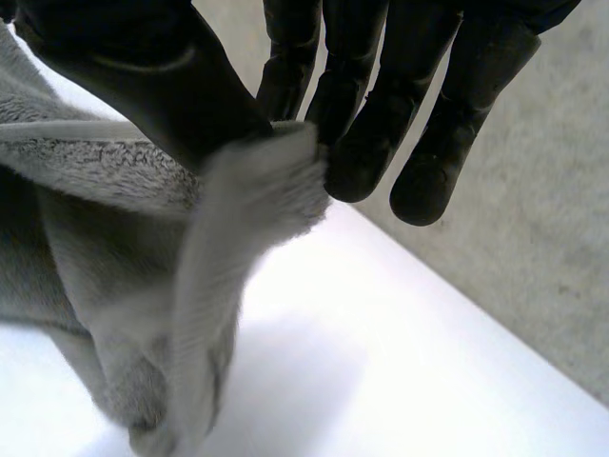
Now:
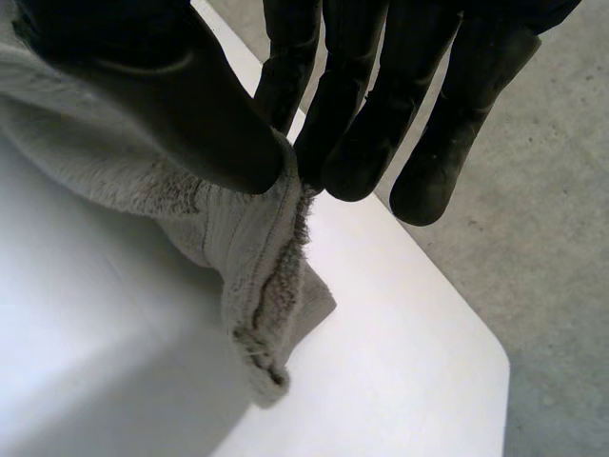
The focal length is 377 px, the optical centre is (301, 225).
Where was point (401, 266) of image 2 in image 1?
[493, 356]
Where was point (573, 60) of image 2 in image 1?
out of view
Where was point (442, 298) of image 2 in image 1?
[553, 390]
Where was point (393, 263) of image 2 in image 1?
[484, 354]
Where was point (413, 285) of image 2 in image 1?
[516, 379]
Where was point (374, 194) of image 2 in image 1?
[435, 272]
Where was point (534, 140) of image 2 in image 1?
out of view
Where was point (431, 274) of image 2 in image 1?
[529, 359]
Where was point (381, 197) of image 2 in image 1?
[443, 274]
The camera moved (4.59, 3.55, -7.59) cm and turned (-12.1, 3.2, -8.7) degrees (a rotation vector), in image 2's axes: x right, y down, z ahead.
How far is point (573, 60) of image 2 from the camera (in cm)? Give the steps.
In image 1: out of view, so can't triangulate
Depth by eye ≈ 54.0 cm
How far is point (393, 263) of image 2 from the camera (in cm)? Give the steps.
In image 1: (484, 354)
Lens distortion: small
Without the rotation = (484, 354) rotated by (12.1, -3.2, 8.7) degrees = (436, 290)
Shift in x = 436 - 393 = 43 px
Pixels from centre = 436 - 301 = 135 px
Depth = (focal length * move right - pixels from centre * move ahead) / shift = (377 * 4.59 - 135 * (-7.59)) / 43 = (1730.43 - (-1024.65)) / 43 = 2755.08 / 43 = 64.1 cm
